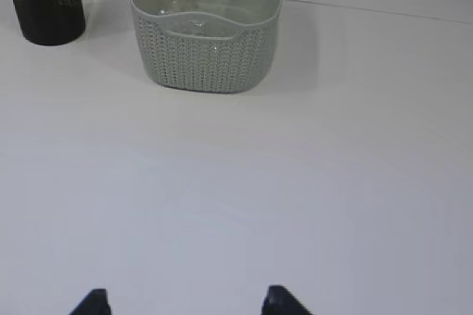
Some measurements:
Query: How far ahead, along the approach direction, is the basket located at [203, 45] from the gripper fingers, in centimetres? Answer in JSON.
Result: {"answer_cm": 37.6}
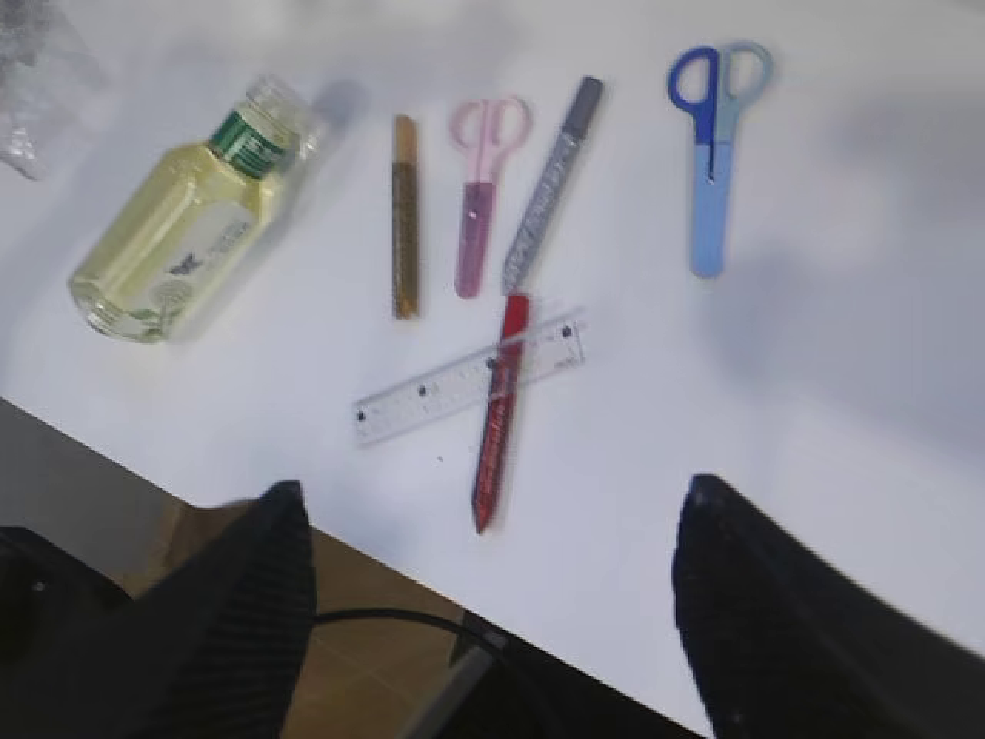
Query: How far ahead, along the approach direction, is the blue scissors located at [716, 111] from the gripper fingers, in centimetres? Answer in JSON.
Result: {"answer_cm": 30.1}
